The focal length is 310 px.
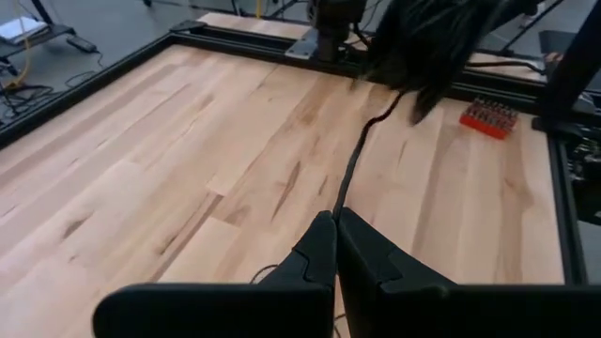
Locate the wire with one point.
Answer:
(354,161)

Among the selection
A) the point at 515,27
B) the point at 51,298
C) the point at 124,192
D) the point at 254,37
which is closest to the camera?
the point at 51,298

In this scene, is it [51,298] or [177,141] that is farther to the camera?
[177,141]

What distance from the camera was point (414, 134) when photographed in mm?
444

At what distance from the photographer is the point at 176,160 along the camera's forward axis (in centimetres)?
41.9

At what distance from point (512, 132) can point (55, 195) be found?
62.9 centimetres

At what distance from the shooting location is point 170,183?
0.39m

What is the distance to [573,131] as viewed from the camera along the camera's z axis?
426 mm

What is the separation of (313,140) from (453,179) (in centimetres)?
19.2

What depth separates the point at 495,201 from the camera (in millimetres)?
359

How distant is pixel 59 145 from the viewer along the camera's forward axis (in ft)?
1.46

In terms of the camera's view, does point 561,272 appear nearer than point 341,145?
Yes

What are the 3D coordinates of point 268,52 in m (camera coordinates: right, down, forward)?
(-0.068, -0.235, 0.596)

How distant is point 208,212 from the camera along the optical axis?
358 millimetres

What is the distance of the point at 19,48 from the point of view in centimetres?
214.4

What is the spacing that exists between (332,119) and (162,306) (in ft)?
1.48

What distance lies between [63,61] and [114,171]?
8.296 ft

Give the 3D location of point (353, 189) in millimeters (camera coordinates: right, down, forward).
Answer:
(63, 22, 378)
